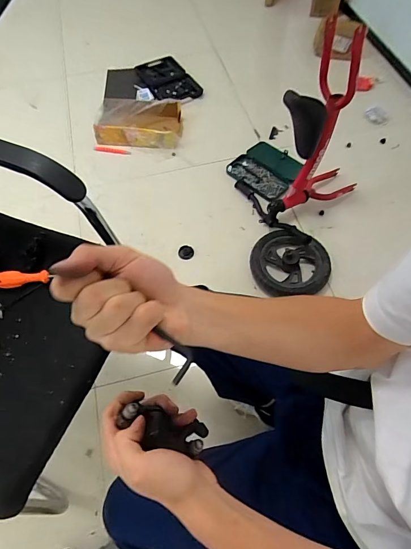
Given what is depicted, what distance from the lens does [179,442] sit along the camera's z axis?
0.336 m

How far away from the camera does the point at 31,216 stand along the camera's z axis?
4.805ft

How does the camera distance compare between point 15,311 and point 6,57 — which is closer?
point 15,311

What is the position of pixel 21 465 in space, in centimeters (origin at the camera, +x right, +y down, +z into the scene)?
(-29.2, 30.2, 56.2)

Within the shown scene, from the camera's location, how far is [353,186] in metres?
1.332

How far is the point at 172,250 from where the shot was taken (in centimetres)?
126.2

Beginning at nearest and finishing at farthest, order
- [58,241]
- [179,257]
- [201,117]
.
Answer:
[58,241]
[179,257]
[201,117]

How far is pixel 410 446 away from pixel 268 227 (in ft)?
3.256

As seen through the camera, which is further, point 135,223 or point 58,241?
point 135,223

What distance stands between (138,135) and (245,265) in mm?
736

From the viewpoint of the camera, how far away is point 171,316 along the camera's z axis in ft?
0.962

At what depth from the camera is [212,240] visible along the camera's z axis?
1293 mm

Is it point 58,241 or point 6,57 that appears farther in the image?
point 6,57

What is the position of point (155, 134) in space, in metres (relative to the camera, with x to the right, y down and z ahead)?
(-0.205, -0.579, 1.467)

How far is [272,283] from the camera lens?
1.143m

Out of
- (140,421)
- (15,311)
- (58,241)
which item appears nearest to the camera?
(140,421)

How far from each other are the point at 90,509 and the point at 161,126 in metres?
1.417

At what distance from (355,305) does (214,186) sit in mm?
1086

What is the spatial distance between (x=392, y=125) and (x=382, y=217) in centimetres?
50.0

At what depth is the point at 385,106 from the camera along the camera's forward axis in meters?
1.554

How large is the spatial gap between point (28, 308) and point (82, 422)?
44.9 centimetres

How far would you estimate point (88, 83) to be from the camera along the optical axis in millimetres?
1705

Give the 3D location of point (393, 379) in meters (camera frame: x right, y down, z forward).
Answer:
(0.209, 0.116, 0.394)
